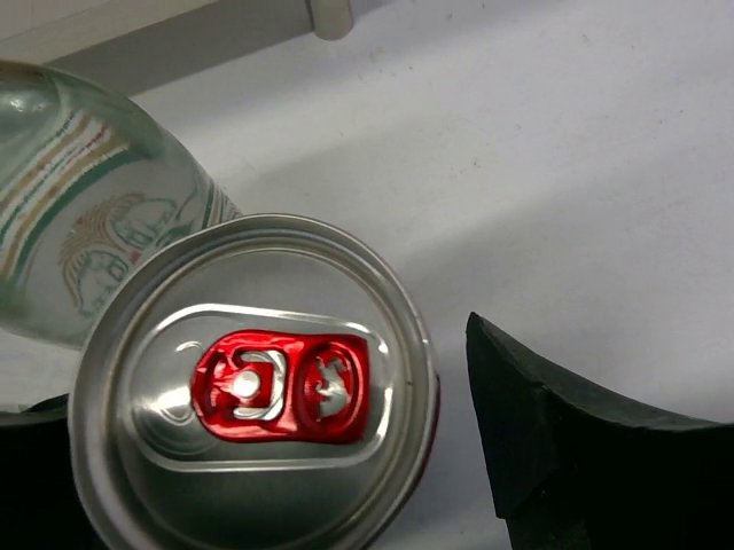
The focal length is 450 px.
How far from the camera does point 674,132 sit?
0.694 ft

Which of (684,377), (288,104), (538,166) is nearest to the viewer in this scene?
(684,377)

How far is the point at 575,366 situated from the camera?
7.15 inches

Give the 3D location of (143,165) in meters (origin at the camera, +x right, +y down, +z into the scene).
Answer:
(-0.052, -0.024, 0.100)

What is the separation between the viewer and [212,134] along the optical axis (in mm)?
244

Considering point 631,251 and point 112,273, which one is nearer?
point 112,273

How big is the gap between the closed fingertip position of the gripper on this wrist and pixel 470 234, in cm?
8.3

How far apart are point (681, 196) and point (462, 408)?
5.39 inches

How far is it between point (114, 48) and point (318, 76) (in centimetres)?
13.6

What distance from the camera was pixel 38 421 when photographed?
0.063 m

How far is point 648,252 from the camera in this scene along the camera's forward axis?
19.4cm

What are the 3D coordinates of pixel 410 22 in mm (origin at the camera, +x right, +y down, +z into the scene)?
(19, -142, 255)

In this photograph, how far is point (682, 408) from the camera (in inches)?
6.76

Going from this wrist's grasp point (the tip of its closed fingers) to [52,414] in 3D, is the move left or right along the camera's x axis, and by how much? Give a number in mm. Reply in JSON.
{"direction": "left", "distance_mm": 46}

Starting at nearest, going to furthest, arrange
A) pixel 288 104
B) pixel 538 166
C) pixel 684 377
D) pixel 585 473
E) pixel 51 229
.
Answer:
1. pixel 585 473
2. pixel 51 229
3. pixel 684 377
4. pixel 538 166
5. pixel 288 104

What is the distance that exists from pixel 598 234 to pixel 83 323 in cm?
19.4

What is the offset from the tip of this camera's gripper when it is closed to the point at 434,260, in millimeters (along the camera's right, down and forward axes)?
(31, -24, 55)

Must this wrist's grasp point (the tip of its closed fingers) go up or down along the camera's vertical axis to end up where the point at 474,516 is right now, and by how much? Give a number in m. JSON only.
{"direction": "down", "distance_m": 0.073}

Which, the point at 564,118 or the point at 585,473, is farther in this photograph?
the point at 564,118

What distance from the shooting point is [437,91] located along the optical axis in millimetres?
236

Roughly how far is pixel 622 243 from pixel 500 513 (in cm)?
13.7

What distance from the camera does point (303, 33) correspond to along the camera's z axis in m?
0.262

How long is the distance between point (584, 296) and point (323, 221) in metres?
0.122

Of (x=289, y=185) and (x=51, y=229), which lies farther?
(x=289, y=185)

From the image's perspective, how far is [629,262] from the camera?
0.193 metres

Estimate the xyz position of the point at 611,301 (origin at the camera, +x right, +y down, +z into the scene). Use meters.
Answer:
(0.099, 0.012, 0.189)

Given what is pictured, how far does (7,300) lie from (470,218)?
17.1cm
